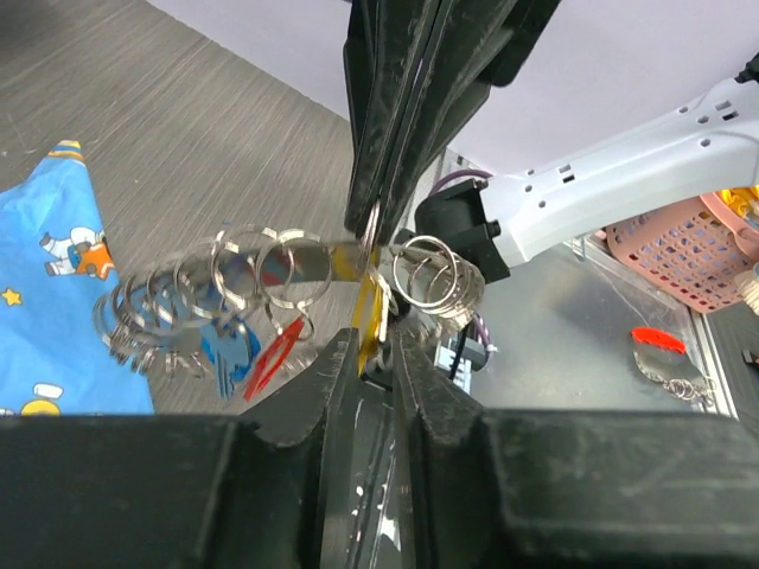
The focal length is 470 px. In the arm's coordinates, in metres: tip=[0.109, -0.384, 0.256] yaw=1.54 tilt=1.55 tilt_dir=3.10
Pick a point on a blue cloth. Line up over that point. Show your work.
Blue cloth: pixel (59, 370)
Spot straight below the gripper: (225, 503)
Offset right in the picture ≈ -0.125 m
Offset up in the picture ≈ 0.063 m
Picture right, in the arm's axes = (cos(yaw), sin(yaw)) = (cos(1.54), sin(1.54)) = (0.031, 1.000)
Picture up, in the arm's axes = (-sin(yaw), cos(yaw)) = (-1.000, 0.031)
Move = offset right × picture right + offset up × picture up = -0.125 × (0.031, 1.000) + 0.063 × (-1.000, 0.031) = (-0.067, -0.123) m
New position = tip + move = (0.109, -0.384) + (-0.067, -0.123) = (0.042, -0.507) m
Distance to move = √((-0.067)² + (-0.123)²) = 0.140 m
Lined up to begin with (within 0.02 m)? 0.140 ≥ 0.02, so no
